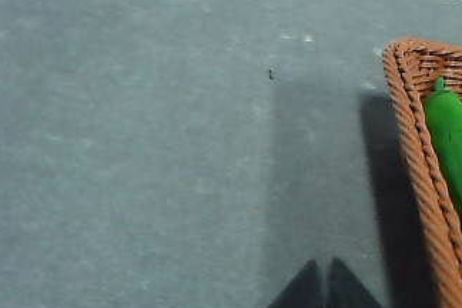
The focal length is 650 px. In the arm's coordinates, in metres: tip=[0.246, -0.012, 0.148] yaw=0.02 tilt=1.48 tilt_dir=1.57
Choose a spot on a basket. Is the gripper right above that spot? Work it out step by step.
Basket: pixel (448, 260)
Going straight down, the gripper lands: below the image
Error right in the image ≈ 0.060 m
Error up in the image ≈ 0.100 m
Image right, in the arm's axes = (cos(yaw), sin(yaw)) = (cos(0.02), sin(0.02)) = (1.000, 0.020)
Image up, in the arm's axes = (-sin(yaw), cos(yaw)) = (-0.020, 1.000)
Move = error right * image right + error up * image up = 0.060 * (1.000, 0.020) + 0.100 * (-0.020, 1.000) = (0.058, 0.101) m
Goal = tip + move = (0.246, -0.012) + (0.058, 0.101) = (0.304, 0.089) m
Distance to move = sqrt(0.058^2 + 0.101^2) = 0.116 m
Lined up (within 0.02 m)? 0.116 >= 0.02, so no
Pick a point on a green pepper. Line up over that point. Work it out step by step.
Green pepper: pixel (461, 166)
Going straight down, the gripper lands: below the image
Error right in the image ≈ 0.093 m
Error up in the image ≈ 0.213 m
Image right, in the arm's axes = (cos(yaw), sin(yaw)) = (cos(0.02), sin(0.02)) = (1.000, 0.020)
Image up, in the arm's axes = (-sin(yaw), cos(yaw)) = (-0.020, 1.000)
Move = error right * image right + error up * image up = 0.093 * (1.000, 0.020) + 0.213 * (-0.020, 1.000) = (0.089, 0.215) m
Goal = tip + move = (0.246, -0.012) + (0.089, 0.215) = (0.335, 0.203) m
Distance to move = sqrt(0.089^2 + 0.215^2) = 0.233 m
Lined up before moving (within 0.02 m)? 0.233 >= 0.02, so no
